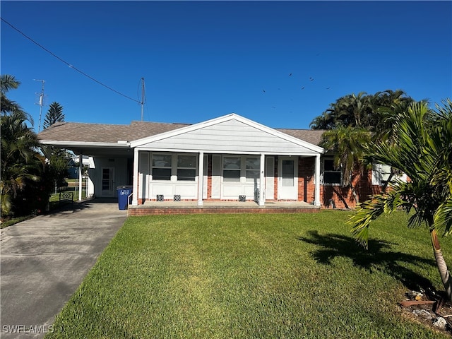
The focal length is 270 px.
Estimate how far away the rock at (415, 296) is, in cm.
382.2
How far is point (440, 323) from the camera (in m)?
3.139
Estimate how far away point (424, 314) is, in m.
3.390
